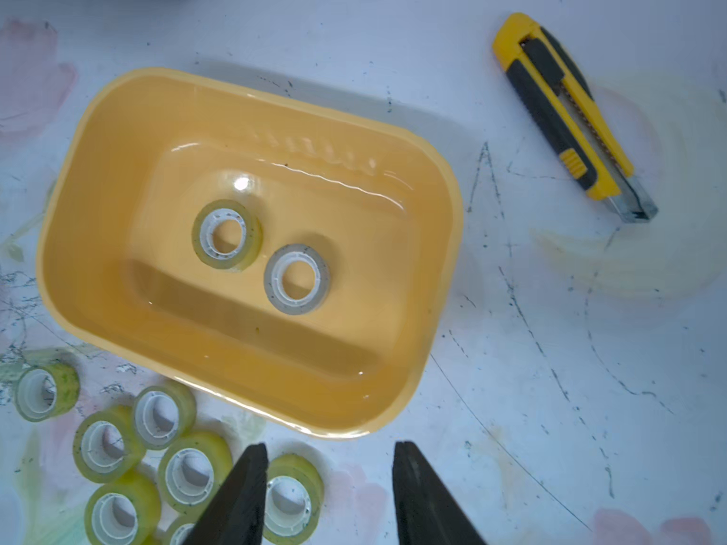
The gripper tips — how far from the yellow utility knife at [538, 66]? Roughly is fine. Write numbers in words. Twenty-six centimetres
